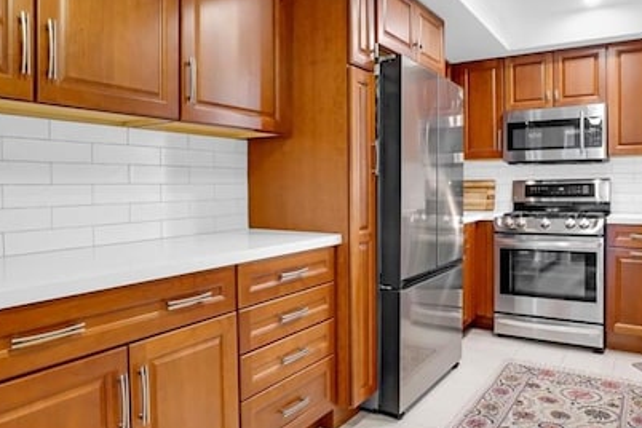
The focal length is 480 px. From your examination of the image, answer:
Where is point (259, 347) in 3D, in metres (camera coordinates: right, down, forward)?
(-0.22, 0.49, 1.87)

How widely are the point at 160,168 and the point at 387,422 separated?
1620 mm

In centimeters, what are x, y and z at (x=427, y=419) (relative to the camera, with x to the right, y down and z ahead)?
(54, 101, 243)

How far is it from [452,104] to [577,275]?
62.1 inches

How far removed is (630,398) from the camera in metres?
2.52

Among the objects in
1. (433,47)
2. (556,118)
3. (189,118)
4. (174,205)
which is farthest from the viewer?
(556,118)

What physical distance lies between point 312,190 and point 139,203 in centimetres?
76

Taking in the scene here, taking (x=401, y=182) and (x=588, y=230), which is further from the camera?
(x=588, y=230)

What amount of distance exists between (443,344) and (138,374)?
185 centimetres

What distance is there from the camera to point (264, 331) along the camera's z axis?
1884 millimetres

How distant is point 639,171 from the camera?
3569mm

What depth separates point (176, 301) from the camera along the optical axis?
155cm

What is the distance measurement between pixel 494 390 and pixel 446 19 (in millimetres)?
2280

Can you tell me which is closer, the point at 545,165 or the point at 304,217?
the point at 304,217

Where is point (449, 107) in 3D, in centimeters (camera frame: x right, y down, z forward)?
(77, -63, 277)

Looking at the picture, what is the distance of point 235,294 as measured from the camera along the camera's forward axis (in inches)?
69.0

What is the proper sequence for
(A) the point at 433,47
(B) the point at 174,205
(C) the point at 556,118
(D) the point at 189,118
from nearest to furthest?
(D) the point at 189,118 < (B) the point at 174,205 < (A) the point at 433,47 < (C) the point at 556,118

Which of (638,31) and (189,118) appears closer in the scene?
(189,118)

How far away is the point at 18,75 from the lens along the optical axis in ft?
4.62

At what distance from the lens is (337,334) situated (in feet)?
7.55

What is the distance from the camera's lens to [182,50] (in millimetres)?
1833

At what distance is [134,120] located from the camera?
72.9 inches

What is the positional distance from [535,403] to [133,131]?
7.80 feet
